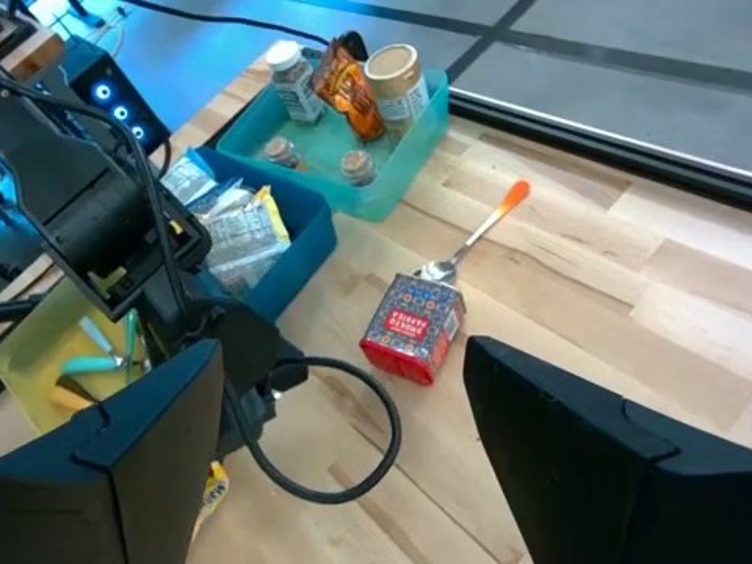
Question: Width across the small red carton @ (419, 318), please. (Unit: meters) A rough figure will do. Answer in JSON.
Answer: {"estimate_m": 0.07}

